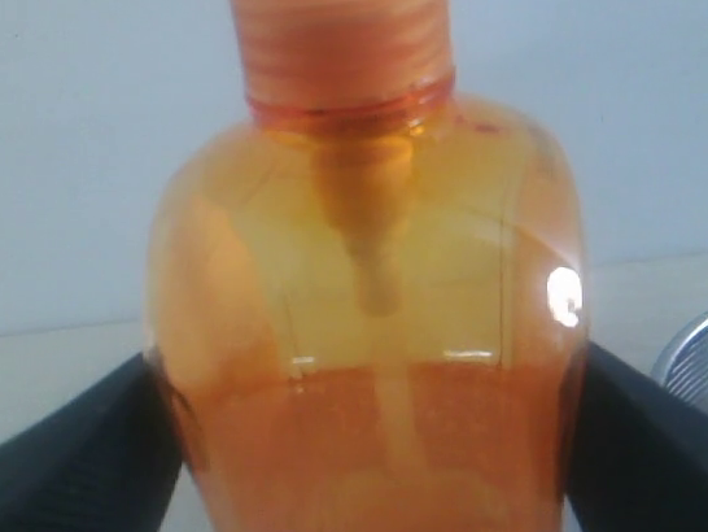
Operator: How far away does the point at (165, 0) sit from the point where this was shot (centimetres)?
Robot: Looks like 41.3 cm.
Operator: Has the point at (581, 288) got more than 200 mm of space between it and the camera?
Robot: Yes.
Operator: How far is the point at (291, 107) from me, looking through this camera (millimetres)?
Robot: Maybe 428 mm.
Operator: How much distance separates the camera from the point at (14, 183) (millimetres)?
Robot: Close to 473 mm.
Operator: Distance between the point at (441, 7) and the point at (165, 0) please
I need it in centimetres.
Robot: Around 17.8 cm, point to point.
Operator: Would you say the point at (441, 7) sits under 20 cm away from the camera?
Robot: No.
